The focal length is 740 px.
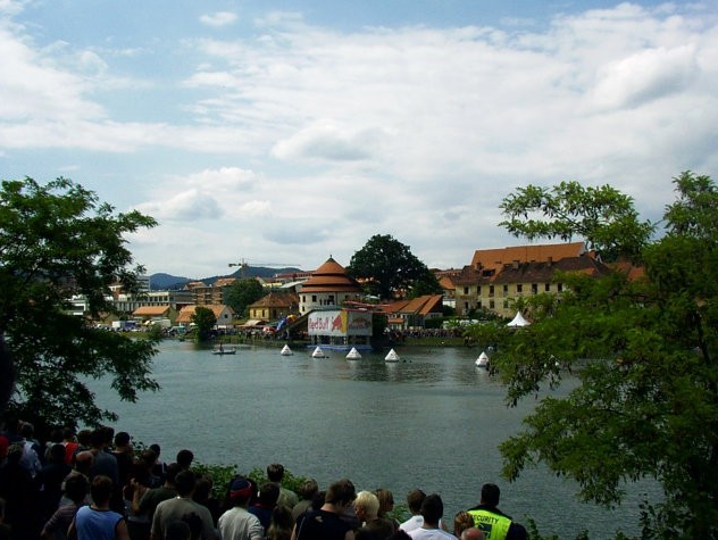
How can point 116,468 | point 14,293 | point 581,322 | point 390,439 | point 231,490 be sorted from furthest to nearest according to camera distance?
1. point 390,439
2. point 14,293
3. point 581,322
4. point 116,468
5. point 231,490

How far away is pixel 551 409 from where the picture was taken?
36.6ft

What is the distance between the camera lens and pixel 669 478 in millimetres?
10053

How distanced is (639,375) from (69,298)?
1428cm

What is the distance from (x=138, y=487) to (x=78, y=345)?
10.5 m

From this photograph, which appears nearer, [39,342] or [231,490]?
[231,490]

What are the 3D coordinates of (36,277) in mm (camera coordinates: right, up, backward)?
(-7915, -196, -18095)

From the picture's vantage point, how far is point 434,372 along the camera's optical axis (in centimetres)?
6239

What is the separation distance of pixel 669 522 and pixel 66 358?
1379 centimetres

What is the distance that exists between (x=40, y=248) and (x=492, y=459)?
16.3 m

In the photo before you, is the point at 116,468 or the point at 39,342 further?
the point at 39,342

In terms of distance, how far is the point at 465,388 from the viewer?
161ft

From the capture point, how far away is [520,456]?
37.1ft

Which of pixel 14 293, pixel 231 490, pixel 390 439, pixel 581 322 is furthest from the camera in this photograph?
pixel 390 439

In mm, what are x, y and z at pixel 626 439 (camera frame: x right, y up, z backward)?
(3711, -2348, -10216)

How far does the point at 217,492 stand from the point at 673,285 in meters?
8.25

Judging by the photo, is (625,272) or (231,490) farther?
(625,272)

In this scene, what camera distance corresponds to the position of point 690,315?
10.5 m

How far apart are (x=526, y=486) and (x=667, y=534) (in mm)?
11147

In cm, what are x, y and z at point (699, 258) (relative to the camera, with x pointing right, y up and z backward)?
(499, 17, -1079)

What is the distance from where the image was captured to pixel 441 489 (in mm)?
21437

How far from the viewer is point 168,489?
312 inches

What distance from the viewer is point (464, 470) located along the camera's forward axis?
23968 mm
